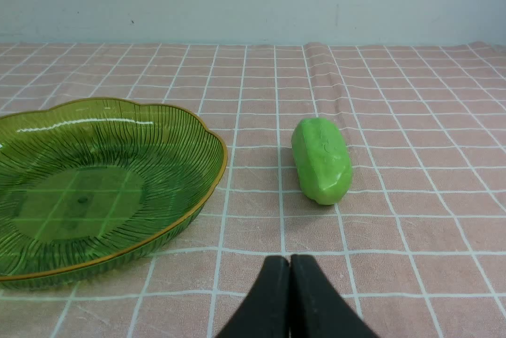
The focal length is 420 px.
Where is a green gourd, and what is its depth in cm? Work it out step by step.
Pixel: (321, 156)
Edges: (296, 167), (348, 154)
Size in the image = sqrt((348 - 296)**2 + (167 - 154)**2) = 54 px
True size ~ 4.6 cm
Distance = focal length * true size / size in the image = 420 * 4.6 / 54 = 35.8 cm
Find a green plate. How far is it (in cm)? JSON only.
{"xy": [94, 172], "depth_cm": 40.4}
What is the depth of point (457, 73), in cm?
62.9
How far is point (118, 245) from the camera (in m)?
0.325
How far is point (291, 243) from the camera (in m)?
0.330
